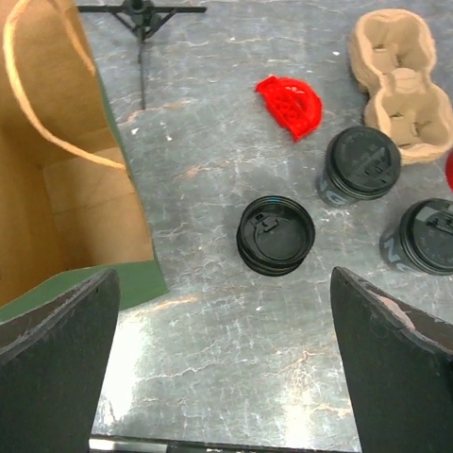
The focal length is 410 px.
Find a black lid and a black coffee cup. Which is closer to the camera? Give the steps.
Black lid: at (276, 236), depth ~ 50.1 cm
Black coffee cup: at (428, 244), depth ~ 45.2 cm
Comparison: 45.2 < 50.1
Closer: black coffee cup
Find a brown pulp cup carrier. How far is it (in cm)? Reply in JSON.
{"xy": [393, 44], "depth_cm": 57.8}
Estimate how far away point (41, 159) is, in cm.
51.2
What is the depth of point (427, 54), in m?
0.55
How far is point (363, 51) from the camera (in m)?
0.54
